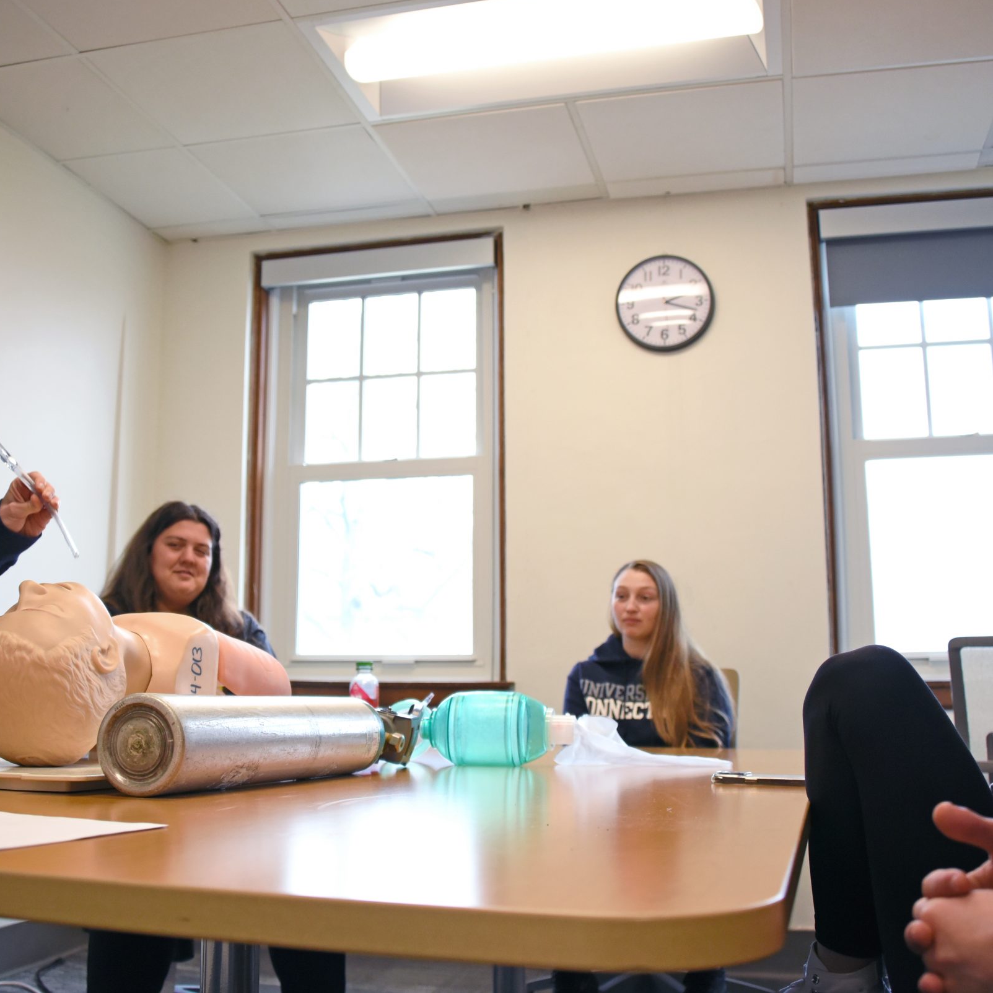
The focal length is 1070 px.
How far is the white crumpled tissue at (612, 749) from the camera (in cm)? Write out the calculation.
Endpoints: (555, 757), (731, 764)
Actual size: about 26.5 cm
Size in the image = sqrt((731 - 555)^2 + (764 - 757)^2) = 176 px
Depth = focal length * actual size / size in the image = 1070 * 26.5 / 176 = 161.1 cm
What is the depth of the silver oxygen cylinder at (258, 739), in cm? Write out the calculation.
Endpoints: (96, 743), (384, 743)
Actual size: about 26.2 cm
Size in the image = 384 - 96 = 288 px
Depth = focal length * actual size / size in the image = 1070 * 26.2 / 288 = 97.3 cm
